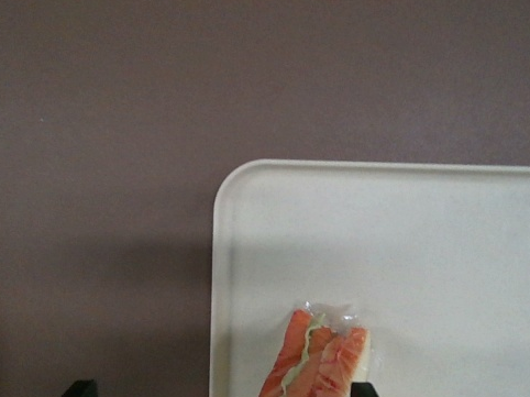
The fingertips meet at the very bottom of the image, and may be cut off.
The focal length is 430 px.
Operator: gripper pushed 6 cm where it points... still short of the tray at (453, 267)? True or false?
Robot: true
Operator: Is the tray at (453, 267) on the left or right of the gripper as seen in the photo?
Robot: Hmm, right.
